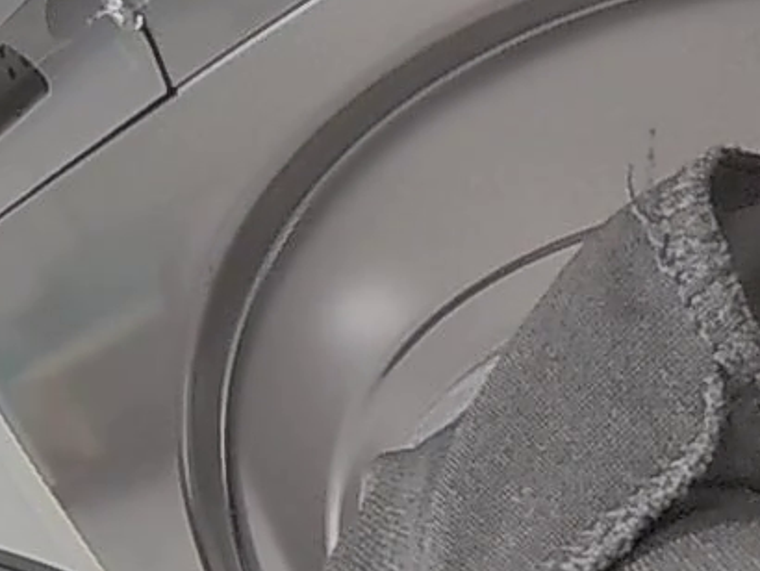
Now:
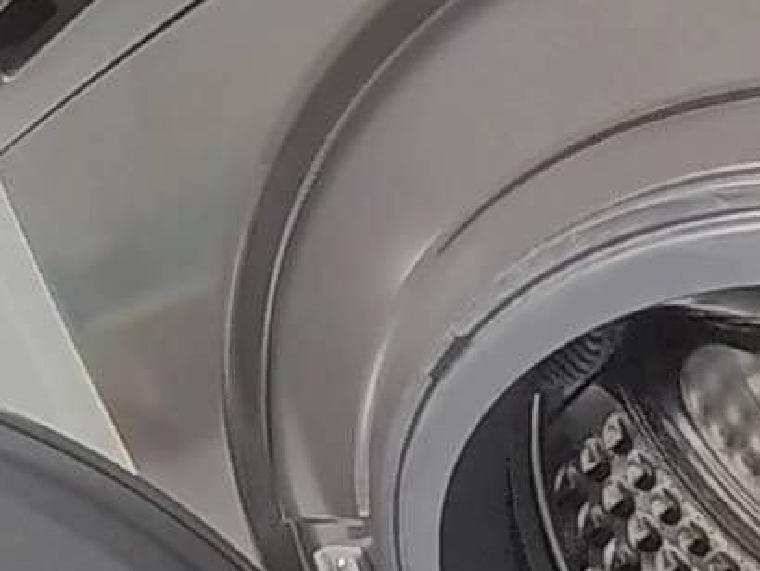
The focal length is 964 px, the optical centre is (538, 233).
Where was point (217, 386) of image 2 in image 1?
[180, 495]
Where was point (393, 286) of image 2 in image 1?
[350, 395]
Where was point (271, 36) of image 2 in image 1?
[198, 164]
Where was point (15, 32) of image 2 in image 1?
out of view
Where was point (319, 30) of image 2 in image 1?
[248, 158]
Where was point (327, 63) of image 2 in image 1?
[259, 191]
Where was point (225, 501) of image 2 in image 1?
out of view
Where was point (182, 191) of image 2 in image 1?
[123, 312]
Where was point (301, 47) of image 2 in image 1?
[231, 174]
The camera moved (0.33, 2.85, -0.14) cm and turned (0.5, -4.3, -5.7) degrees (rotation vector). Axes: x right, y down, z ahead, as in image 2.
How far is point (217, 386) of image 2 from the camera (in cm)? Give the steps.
Match in image 1: (180, 495)
Lens distortion: too large to triangulate
Estimated depth ~ 33.1 cm
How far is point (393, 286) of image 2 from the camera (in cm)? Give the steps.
Match in image 1: (350, 395)
Lens distortion: small
With the camera's turn undone = (350, 395) rotated by (-0.5, 4.3, 5.7) degrees = (408, 386)
Shift in y = 386 - 286 = 100 px
Pixels from centre = 386 - 233 = 153 px
Depth = (focal length * move down - pixels from centre * move ahead) / shift = (964 * 2.85 - 153 * (-0.14)) / 100 = (2747.4 - (-21.42)) / 100 = 2768.82 / 100 = 27.7 cm
